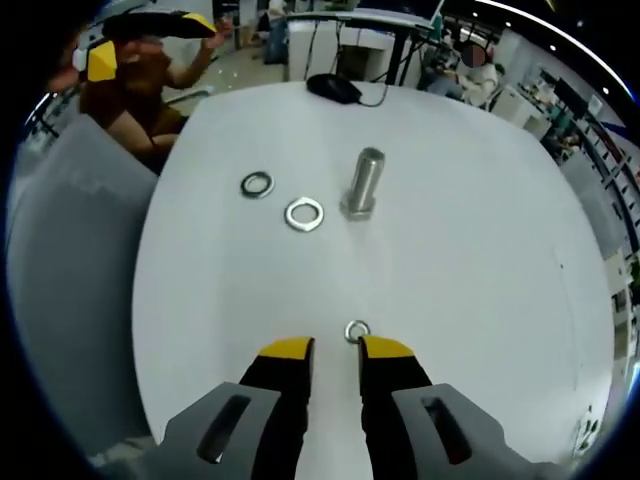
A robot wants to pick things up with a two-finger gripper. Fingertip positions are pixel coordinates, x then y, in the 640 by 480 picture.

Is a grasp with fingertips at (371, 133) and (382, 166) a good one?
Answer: No

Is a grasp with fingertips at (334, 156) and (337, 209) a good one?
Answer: No

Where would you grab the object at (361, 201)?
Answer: [[337, 187], [391, 191]]

